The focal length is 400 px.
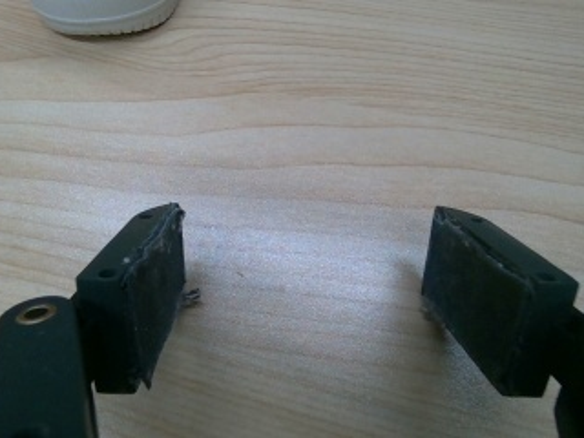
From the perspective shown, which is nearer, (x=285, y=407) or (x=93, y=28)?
(x=285, y=407)

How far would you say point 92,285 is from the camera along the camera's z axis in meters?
0.061

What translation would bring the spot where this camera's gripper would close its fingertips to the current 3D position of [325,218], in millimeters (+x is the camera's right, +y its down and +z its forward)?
(6, -7, 3)

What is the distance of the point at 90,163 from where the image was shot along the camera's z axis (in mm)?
121

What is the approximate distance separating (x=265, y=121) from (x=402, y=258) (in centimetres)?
6.2

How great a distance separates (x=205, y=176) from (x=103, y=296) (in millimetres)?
64

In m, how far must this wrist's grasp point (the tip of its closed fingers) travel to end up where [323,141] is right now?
0.037

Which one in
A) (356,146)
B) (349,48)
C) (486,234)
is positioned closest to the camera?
(486,234)

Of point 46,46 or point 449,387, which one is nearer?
point 449,387

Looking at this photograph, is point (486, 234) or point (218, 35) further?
point (218, 35)

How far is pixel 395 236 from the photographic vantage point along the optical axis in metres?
0.114

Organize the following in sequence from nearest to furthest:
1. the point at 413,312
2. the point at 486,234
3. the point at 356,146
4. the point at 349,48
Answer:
the point at 486,234
the point at 413,312
the point at 356,146
the point at 349,48

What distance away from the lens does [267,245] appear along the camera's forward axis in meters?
0.111

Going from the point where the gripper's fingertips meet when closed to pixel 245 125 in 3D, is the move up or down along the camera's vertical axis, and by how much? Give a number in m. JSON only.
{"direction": "up", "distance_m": 0.038}

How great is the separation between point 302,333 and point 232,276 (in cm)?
2.3

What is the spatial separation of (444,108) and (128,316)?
12.2 centimetres

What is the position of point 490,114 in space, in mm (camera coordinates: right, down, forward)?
(68, -36, 139)

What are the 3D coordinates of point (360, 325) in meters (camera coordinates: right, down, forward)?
(0.017, 0.027, 0.101)

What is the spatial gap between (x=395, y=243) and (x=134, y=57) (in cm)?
11.5

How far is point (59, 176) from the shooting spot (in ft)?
0.389

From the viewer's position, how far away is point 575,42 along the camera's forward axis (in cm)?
15.9

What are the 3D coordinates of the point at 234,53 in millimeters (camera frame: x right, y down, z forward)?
(-22, -62, 148)

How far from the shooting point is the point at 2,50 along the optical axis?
0.144m

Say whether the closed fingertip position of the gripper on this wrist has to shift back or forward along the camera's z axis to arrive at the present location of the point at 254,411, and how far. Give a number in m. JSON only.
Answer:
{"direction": "back", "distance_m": 0.022}

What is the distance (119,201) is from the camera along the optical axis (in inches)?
4.54

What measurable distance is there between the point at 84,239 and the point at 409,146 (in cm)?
10.3

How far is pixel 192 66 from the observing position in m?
0.144
